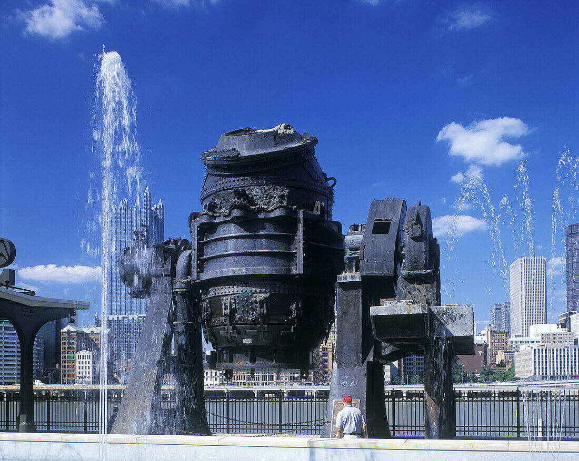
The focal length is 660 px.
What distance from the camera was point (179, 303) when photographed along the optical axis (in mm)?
13867

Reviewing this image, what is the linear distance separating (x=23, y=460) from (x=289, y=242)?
19.4 feet

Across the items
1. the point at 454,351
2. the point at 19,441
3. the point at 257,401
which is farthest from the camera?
the point at 257,401

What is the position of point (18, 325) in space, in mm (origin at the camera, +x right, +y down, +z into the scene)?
(-6478, 2274, 15734)

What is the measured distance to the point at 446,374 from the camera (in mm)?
11398

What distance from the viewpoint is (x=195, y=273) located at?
13.3m

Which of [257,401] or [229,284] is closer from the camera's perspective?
[229,284]

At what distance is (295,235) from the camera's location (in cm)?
1270

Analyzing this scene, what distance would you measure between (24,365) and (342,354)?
8.50 m

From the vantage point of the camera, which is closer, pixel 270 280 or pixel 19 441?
pixel 19 441

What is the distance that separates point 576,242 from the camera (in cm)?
2139

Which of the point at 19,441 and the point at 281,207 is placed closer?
the point at 19,441

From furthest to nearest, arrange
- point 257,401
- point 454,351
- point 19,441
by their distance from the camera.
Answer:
point 257,401 → point 454,351 → point 19,441

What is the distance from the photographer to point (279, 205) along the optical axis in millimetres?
12648

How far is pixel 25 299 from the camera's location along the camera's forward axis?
15641 mm

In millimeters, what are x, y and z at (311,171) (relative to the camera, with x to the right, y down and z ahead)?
(440, -1188, 13281)

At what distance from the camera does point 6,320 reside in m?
17.0

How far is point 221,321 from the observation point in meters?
12.9

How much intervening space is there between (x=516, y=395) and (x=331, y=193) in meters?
7.40

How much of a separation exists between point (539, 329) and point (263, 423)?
7029cm

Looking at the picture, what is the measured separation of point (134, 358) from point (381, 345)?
5255 mm

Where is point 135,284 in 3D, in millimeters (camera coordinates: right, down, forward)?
(-3411, 1201, 14602)

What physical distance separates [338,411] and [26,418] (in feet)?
27.8
